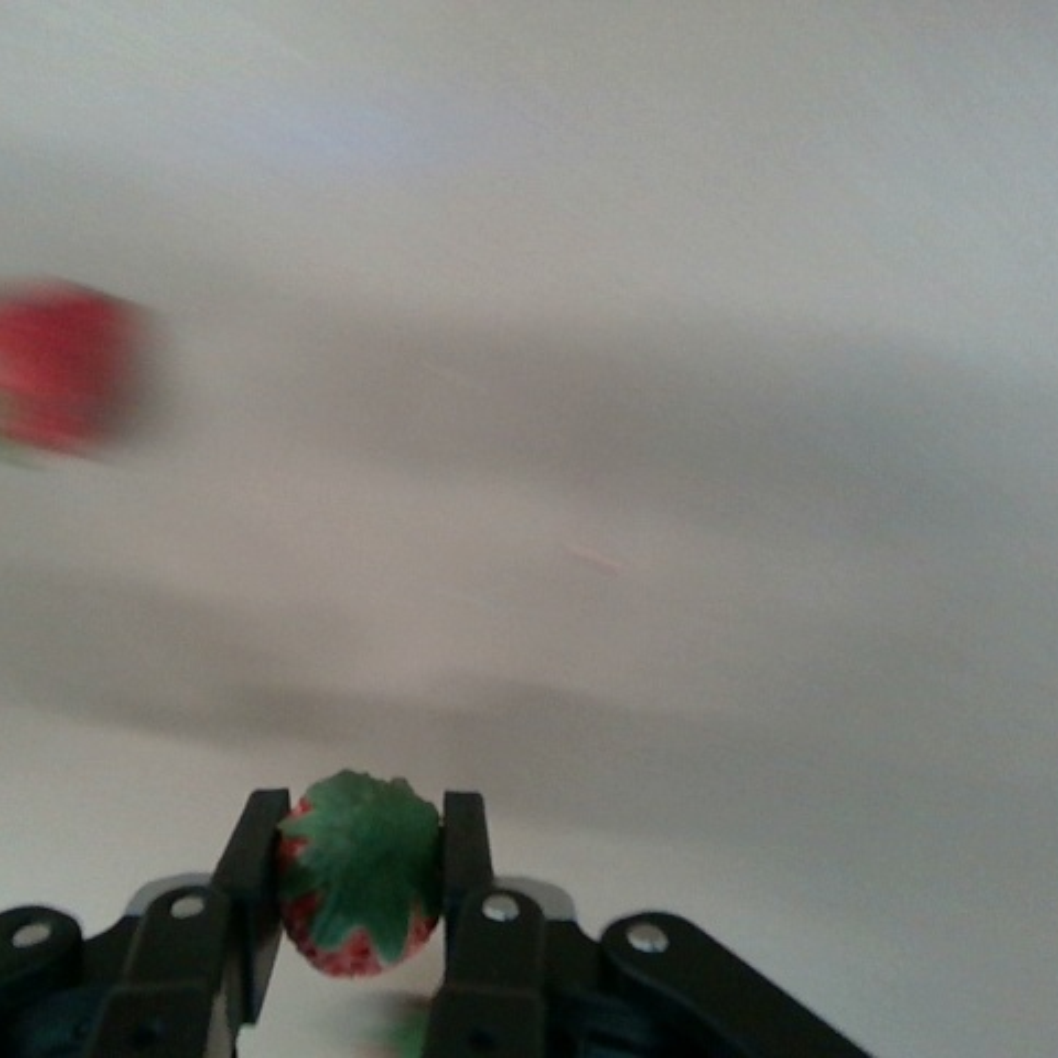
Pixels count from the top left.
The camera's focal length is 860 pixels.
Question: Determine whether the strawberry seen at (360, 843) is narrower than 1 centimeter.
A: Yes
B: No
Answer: B

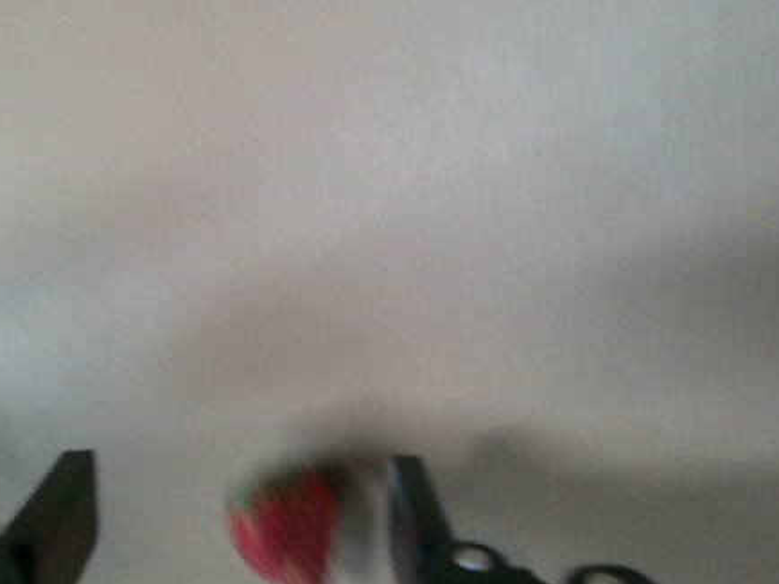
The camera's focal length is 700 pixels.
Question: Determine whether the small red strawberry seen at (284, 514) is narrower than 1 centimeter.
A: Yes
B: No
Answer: B

